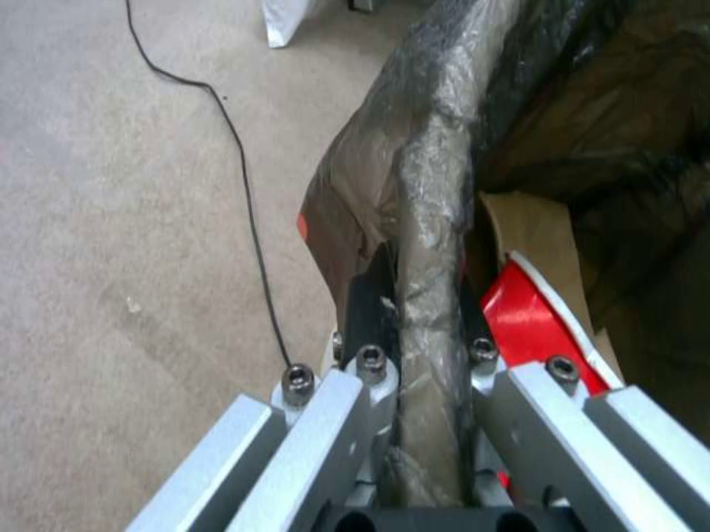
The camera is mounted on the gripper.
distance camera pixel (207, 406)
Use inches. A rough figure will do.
Around 19 inches.
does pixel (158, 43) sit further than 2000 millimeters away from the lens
No.
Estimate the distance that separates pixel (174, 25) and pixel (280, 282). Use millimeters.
Around 674 millimeters.
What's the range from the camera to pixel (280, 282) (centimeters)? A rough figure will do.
Around 57 centimeters.
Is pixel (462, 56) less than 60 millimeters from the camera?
No.
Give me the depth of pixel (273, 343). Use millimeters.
Around 528 millimeters.
